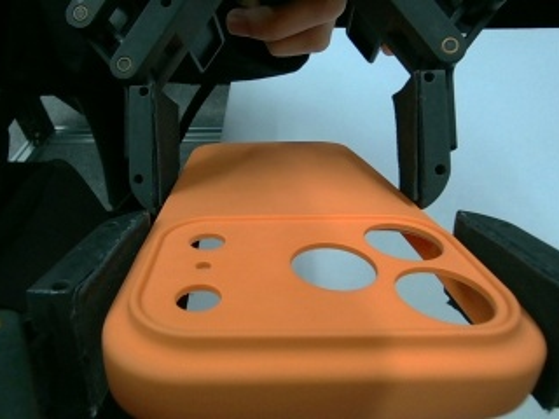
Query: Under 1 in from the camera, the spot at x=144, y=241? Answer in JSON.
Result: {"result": false}
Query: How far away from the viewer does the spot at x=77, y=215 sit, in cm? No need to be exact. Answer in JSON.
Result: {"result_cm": 28}
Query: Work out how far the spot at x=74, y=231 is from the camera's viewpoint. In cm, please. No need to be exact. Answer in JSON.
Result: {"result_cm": 27}
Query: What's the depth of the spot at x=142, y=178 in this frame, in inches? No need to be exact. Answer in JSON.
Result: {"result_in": 5}
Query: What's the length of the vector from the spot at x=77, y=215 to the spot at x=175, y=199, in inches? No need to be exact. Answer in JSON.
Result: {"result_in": 8}
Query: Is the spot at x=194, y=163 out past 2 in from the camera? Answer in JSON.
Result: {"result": true}
